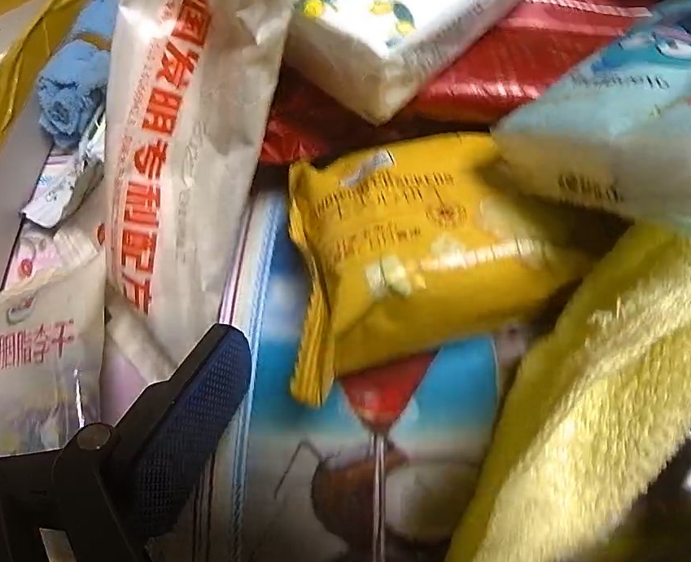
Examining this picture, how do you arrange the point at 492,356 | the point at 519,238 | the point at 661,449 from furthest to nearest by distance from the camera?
the point at 492,356 → the point at 519,238 → the point at 661,449

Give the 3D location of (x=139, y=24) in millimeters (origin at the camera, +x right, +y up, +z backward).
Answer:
(-48, 52, -92)

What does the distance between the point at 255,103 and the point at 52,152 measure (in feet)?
0.412

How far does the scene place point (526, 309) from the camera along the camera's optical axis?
0.101 meters

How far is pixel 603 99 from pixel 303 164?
0.075m

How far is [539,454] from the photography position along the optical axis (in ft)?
0.238

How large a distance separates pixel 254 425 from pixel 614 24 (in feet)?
0.510

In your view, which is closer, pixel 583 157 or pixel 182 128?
pixel 583 157

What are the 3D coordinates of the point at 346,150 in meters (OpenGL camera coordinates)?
(0.000, 0.034, -0.129)

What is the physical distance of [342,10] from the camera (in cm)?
9.3

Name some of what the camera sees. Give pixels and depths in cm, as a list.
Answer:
- tall white paper bag (198, 122): 10.6 cm
- yellow cracker pack (434, 252): 9.2 cm
- red pack (531, 49): 12.2 cm
- blue tissue pack (670, 122): 6.5 cm
- rolled yellow towel (670, 318): 6.7 cm

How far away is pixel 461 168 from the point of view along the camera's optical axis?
0.107 meters

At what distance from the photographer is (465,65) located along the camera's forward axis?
0.382ft

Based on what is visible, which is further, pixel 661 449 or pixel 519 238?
pixel 519 238

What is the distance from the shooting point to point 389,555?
99 mm

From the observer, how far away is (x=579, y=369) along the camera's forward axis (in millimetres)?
74

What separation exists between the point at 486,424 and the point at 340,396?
0.111 ft

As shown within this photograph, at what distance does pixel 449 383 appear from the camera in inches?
4.45
